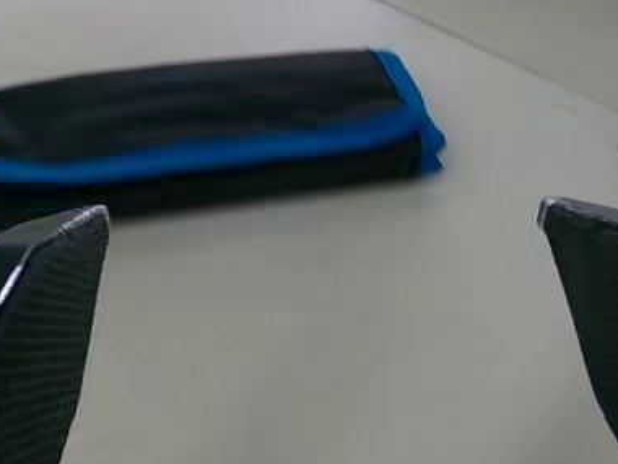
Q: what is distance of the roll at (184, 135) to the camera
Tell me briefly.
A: 201 mm from the camera.
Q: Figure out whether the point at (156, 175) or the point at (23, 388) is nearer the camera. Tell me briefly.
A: the point at (23, 388)
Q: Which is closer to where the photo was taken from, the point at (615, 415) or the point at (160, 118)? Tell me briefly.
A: The point at (615, 415), it seems.
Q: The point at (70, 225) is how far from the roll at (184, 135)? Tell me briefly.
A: 121 mm
